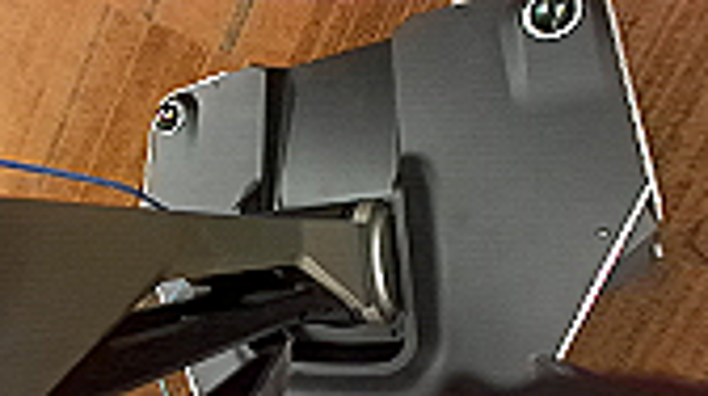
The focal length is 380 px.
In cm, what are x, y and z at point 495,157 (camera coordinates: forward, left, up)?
(39.7, -14.8, 4.2)

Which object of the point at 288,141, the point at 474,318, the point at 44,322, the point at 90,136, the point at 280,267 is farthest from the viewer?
the point at 90,136

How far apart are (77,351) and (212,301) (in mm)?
113

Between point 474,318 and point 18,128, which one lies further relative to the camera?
point 18,128

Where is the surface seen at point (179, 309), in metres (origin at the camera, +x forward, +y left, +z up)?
(0.239, 0.109, -0.070)

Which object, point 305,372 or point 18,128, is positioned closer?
point 305,372

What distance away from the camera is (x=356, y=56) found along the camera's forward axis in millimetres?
512

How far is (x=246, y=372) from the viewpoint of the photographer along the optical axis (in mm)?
114

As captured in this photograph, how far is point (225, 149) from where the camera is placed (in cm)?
54.7

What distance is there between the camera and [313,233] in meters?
0.305

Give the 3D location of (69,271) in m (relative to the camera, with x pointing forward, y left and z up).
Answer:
(0.158, 0.118, -0.031)

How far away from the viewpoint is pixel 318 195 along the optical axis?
50.3 cm

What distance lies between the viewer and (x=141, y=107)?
1.015 meters

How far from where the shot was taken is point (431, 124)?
0.424m

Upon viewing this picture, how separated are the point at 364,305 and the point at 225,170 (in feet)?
0.984

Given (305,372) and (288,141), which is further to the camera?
(288,141)

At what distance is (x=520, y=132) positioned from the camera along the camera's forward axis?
0.395 m

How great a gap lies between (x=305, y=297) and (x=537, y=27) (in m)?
0.365

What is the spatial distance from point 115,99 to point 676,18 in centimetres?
125.2

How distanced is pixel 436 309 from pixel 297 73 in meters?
0.378

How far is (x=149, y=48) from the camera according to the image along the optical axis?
102.3 centimetres

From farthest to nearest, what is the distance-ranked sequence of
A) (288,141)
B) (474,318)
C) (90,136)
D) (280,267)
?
(90,136) → (288,141) → (474,318) → (280,267)

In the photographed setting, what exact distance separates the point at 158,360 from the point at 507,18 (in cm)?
45.3
